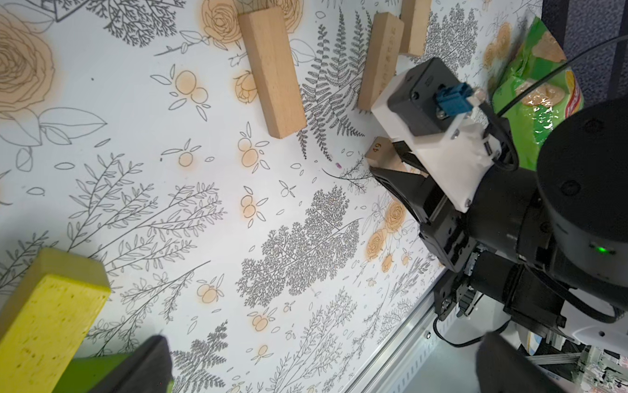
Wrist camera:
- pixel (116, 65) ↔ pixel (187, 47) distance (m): 0.037
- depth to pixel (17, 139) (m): 0.142
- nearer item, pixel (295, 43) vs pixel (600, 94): pixel (295, 43)
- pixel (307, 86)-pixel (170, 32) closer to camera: pixel (170, 32)
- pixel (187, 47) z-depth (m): 0.173
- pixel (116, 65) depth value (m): 0.156
